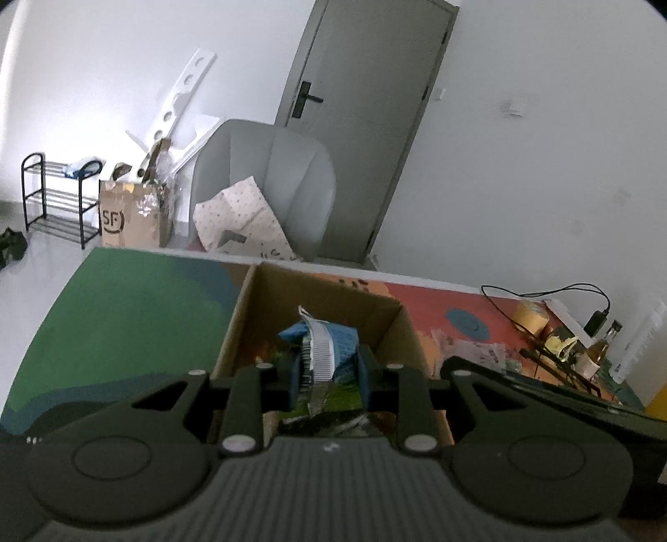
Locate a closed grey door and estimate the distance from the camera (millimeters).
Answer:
(359,125), 1744 millimeters

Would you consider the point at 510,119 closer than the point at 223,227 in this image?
No

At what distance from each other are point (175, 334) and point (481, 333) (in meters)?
0.49

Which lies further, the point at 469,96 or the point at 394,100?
the point at 394,100

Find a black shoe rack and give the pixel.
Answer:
(54,200)

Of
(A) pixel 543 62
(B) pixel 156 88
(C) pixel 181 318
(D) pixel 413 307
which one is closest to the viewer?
(C) pixel 181 318

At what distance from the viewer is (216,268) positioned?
1.431 feet

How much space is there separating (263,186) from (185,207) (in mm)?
941

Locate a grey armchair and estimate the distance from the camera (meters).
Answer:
(271, 179), 1.000 meters

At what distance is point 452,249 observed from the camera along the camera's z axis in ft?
4.68

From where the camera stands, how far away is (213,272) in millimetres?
427

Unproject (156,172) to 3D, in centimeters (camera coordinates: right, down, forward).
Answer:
(-91.2, -56.3, 139.2)

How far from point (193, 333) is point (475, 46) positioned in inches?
76.27

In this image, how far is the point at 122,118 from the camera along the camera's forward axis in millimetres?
1330

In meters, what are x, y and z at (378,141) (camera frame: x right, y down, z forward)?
(0.308, -0.873, 1.827)

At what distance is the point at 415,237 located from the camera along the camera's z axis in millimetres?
1744

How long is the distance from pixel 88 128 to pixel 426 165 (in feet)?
6.82

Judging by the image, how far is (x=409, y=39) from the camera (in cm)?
146.6

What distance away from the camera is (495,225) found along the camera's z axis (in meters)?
1.17

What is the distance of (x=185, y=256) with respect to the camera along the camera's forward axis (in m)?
0.44
